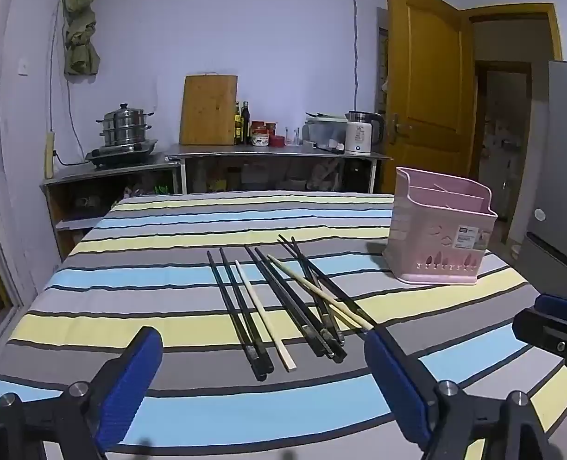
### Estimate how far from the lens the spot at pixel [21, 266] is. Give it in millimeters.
866

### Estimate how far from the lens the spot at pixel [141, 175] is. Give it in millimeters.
1257

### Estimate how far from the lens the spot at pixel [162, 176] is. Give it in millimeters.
1272

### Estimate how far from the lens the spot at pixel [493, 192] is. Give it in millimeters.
3105

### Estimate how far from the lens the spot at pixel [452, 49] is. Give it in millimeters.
1414

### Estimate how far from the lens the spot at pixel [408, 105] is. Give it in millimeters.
1506

